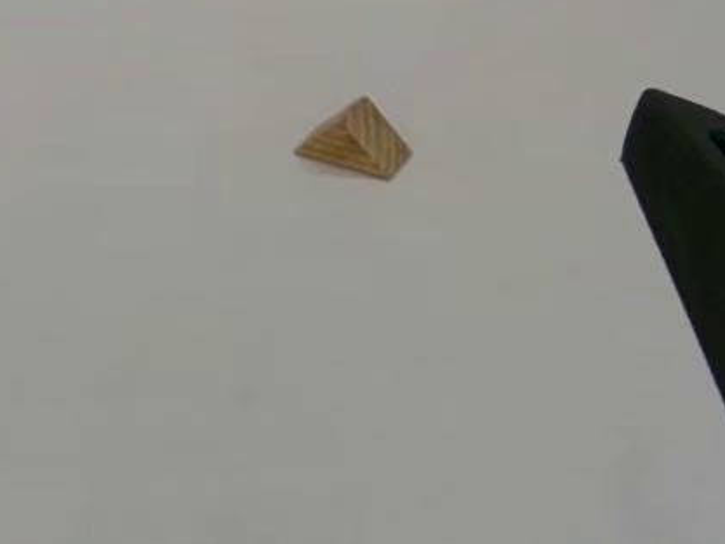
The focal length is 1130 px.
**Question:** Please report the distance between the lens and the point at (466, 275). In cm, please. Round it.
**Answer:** About 45 centimeters.

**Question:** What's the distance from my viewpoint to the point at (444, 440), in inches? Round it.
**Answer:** Maybe 15 inches.

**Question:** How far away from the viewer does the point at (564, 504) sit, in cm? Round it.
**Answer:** That's 37 centimeters.

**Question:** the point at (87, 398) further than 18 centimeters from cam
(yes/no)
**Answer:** Yes.

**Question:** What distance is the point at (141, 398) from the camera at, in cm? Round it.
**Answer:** Close to 40 centimeters.

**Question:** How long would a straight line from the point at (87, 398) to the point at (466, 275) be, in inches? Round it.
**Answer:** roughly 6 inches

